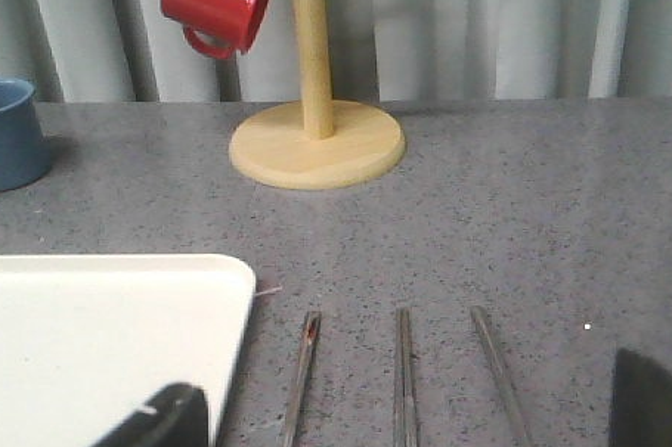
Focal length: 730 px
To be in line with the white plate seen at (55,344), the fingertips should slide 8.0 in to the left.
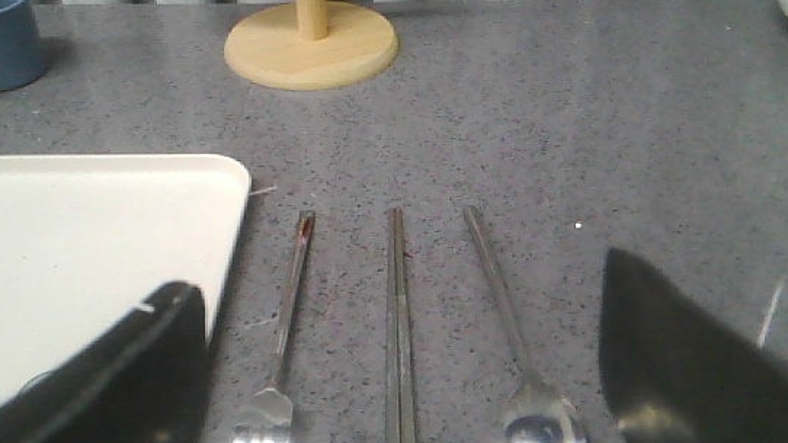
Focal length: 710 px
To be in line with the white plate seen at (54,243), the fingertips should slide 7.9 in to the left.
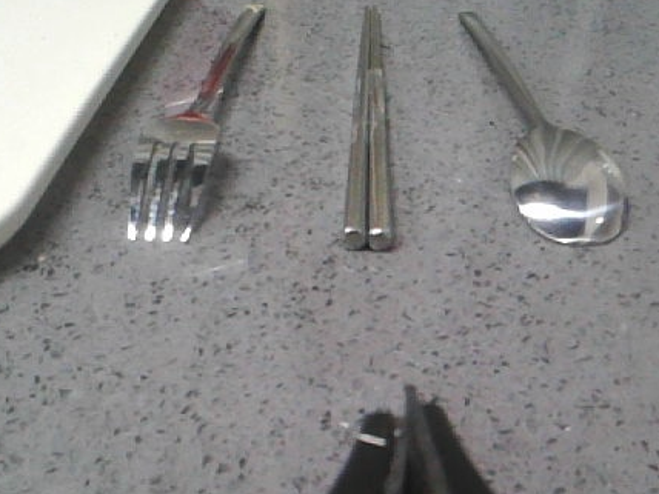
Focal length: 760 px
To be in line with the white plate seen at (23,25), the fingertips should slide 6.4 in to the left.
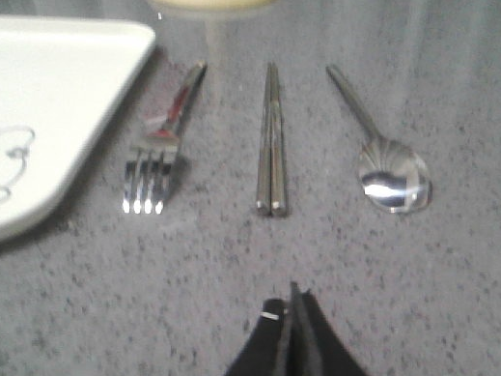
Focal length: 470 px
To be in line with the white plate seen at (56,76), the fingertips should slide 6.4 in to the left.
